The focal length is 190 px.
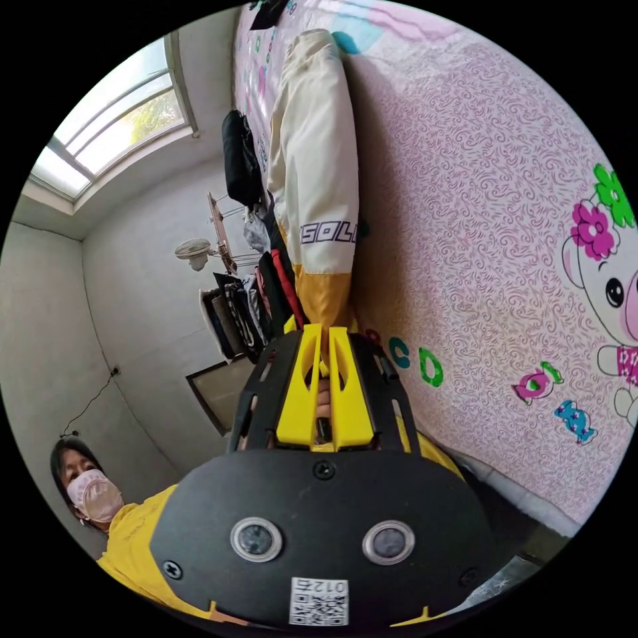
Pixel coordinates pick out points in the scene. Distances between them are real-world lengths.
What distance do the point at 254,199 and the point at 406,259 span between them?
107.4cm

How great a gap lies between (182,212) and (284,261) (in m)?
1.900

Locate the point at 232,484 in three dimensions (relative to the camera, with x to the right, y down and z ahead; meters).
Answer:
(-0.025, 0.044, 0.038)

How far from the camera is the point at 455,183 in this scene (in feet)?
0.278

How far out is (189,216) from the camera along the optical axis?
1.483 m

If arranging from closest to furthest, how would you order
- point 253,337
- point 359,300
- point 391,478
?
point 391,478, point 359,300, point 253,337

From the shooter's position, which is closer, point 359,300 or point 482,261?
point 482,261

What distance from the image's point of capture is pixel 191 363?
1.746 metres

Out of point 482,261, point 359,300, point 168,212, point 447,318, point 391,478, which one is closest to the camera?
point 391,478

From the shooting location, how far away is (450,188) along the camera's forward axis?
0.090 m

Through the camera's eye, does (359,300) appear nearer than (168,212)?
Yes

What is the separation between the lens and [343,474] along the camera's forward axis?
4.3 cm

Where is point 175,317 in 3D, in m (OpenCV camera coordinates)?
(-1.540, -0.093, 1.617)

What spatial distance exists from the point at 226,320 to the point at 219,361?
1.211 metres

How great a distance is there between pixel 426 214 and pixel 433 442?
25.3 cm

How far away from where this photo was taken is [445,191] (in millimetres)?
95

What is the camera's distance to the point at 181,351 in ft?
5.546

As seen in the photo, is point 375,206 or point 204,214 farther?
point 204,214

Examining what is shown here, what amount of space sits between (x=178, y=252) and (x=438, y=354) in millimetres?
1295

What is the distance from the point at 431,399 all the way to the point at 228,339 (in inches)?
37.80

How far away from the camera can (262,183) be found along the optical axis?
28.61 inches

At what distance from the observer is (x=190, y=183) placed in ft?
4.553

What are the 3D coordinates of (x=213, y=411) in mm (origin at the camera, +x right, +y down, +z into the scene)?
(-1319, 1041, 1932)
